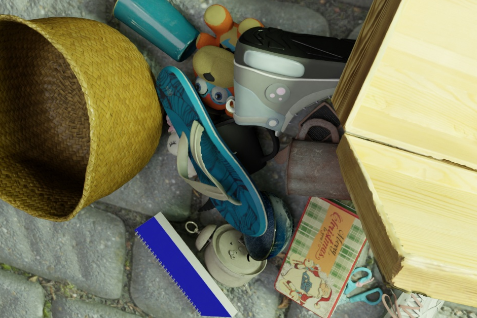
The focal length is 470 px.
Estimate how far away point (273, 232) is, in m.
0.74
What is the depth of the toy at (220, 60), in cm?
72.0
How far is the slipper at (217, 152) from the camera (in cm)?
70.4
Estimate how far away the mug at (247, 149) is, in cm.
74.8
